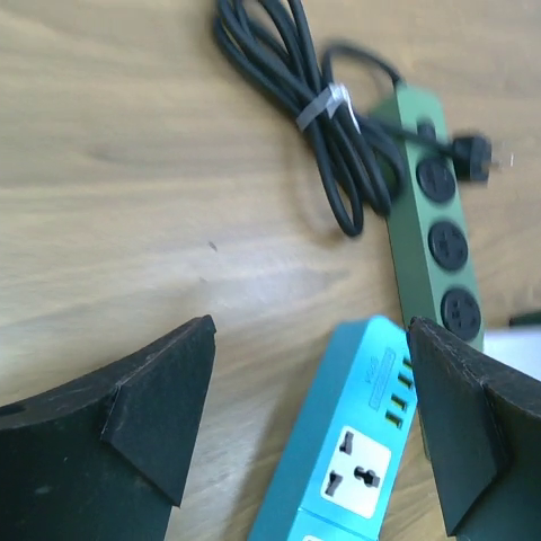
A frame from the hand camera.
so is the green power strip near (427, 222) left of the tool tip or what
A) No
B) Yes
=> A
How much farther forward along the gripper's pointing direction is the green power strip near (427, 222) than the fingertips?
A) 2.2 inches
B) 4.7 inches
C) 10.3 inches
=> B
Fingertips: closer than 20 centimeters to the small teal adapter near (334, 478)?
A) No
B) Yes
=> B
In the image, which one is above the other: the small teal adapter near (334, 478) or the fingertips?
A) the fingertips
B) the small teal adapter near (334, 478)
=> A
